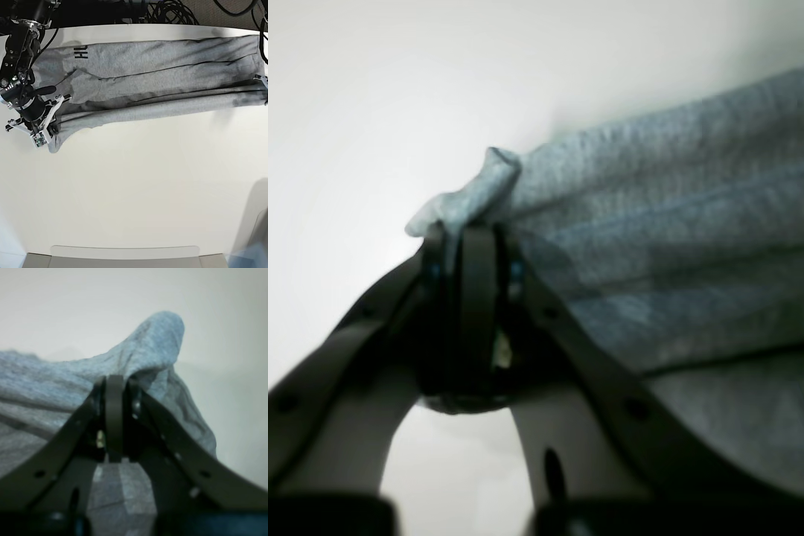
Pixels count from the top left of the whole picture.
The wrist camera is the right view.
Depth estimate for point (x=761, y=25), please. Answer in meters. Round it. It's roughly 0.14 meters from the lens.
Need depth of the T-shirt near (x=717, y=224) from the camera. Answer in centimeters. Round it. About 13 centimeters.
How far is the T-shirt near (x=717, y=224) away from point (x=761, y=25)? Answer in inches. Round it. 3 inches
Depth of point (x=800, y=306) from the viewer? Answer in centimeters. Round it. Around 14 centimeters.
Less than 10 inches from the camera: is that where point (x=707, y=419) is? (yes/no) yes
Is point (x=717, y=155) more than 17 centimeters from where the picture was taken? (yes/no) no
